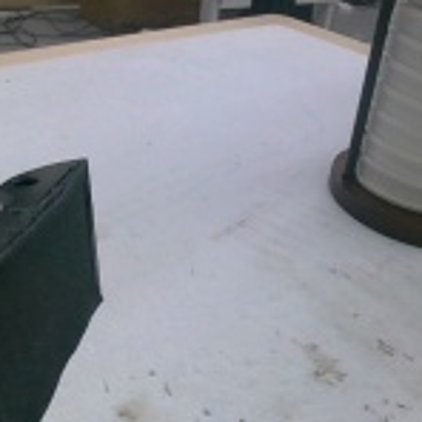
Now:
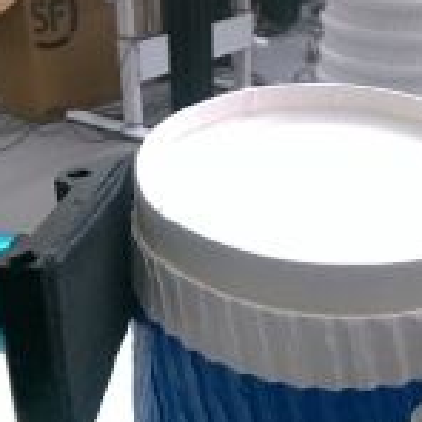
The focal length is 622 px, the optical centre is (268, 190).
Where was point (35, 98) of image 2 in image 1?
[114, 9]
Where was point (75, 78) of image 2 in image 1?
out of view
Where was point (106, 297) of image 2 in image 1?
on the gripper
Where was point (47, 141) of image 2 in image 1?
[117, 50]
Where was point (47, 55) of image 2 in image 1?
out of view
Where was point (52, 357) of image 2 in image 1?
on the gripper
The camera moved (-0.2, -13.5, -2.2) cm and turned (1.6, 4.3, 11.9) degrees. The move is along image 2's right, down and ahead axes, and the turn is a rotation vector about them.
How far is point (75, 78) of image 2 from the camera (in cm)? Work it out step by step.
Same point in image 1: out of view, so can't triangulate
Depth by eye ≈ 259.3 cm
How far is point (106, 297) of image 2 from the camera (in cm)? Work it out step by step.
Same point in image 1: it moves with the camera, so can't triangulate
Depth by eye ≈ 8.5 cm
